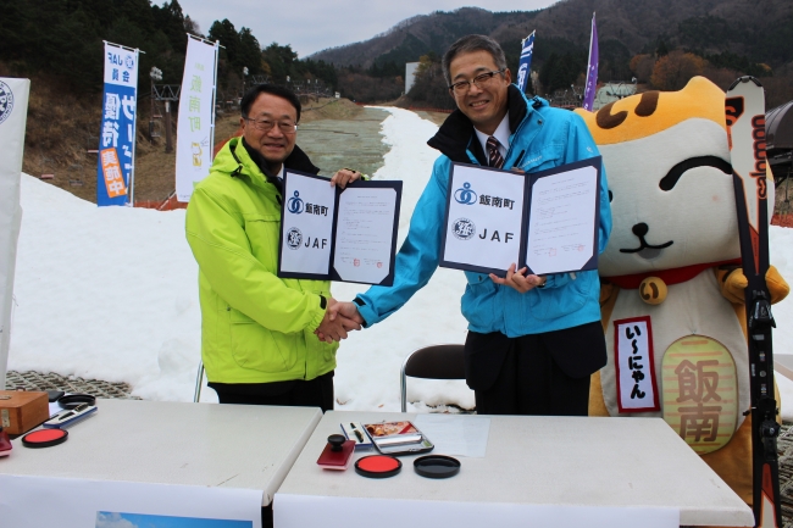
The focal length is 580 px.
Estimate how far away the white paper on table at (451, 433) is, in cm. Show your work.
Edge pixels: (412, 421), (489, 424)
Physical span ~ 23.0 cm
Span in pixels = sqrt((489 - 412)**2 + (424 - 421)**2) = 77 px
Depth = focal length * physical span / span in pixels = 580 * 23.0 / 77 = 173.2 cm
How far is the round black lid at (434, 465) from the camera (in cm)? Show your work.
Edge pixels: (413, 466), (460, 466)
Physical span ~ 11.7 cm
Span in pixels = 460 - 413 = 47 px
Depth = focal length * physical span / span in pixels = 580 * 11.7 / 47 = 144.4 cm
